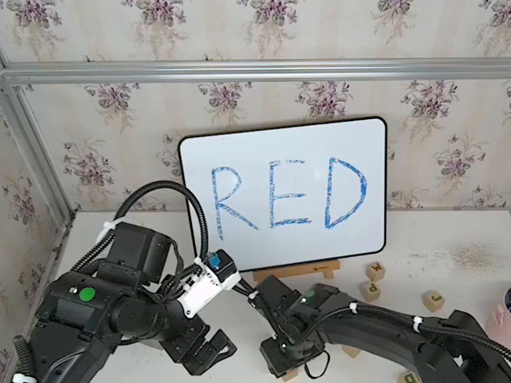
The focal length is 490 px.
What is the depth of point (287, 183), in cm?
97.9
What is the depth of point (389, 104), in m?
1.06
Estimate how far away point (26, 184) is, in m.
1.09
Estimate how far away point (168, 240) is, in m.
0.58
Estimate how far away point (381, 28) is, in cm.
94.0
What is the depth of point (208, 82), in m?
1.01
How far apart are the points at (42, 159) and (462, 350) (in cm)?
97.7
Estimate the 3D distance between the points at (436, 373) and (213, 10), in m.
0.76
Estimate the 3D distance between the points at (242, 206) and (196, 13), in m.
0.37
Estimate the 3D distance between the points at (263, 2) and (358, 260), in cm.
55.3
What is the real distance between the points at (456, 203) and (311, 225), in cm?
46.6
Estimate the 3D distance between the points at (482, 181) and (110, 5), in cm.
91.8
